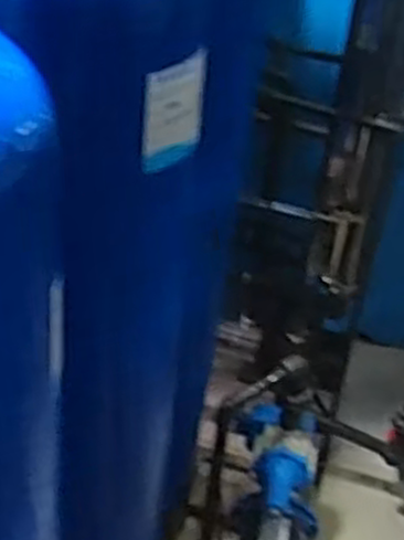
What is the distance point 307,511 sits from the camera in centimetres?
167.2

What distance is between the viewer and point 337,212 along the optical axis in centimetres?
174.6

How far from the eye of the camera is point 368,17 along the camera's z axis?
4.942 feet

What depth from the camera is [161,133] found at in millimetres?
796

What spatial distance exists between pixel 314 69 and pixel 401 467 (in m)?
0.866

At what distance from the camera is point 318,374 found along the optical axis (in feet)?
6.748

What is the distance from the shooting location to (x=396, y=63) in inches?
59.37

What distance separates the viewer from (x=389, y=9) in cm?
146.0

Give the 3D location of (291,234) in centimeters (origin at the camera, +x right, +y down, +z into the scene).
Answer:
(18.4, -7.3, 174.0)

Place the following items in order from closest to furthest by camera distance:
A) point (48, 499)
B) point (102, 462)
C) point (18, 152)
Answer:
1. point (18, 152)
2. point (48, 499)
3. point (102, 462)

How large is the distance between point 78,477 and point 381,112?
0.871m

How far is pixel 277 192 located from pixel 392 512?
748mm

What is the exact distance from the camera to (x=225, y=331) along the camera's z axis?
212.0cm

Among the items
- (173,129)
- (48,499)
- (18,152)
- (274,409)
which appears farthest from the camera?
(274,409)

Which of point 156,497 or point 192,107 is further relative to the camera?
point 156,497

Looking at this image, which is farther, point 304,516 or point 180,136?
point 304,516

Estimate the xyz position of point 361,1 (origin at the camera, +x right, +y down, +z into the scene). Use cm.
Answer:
(28.7, -48.3, 151.4)

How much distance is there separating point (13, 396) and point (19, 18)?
13.12 inches

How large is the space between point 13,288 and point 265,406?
1.164 metres

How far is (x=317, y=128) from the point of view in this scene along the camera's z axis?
169.8cm

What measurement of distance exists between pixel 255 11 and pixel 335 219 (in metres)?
0.710

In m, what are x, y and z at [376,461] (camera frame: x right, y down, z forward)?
(0.385, 0.419, 1.899)

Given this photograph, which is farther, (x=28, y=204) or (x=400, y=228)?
(x=400, y=228)
